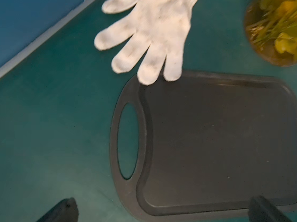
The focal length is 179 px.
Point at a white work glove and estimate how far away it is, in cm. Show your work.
Location: (152, 25)
Endpoints: (102, 9), (188, 31)
Apparent span = sqrt((188 - 102)^2 + (31 - 9)^2) = 89 px
Actual span ≈ 13.8 cm
Distance = focal length * actual span / apparent span = 179 * 13.8 / 89 = 27.8 cm
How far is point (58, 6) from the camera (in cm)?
24.9
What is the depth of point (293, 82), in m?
0.323
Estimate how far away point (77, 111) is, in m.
0.242
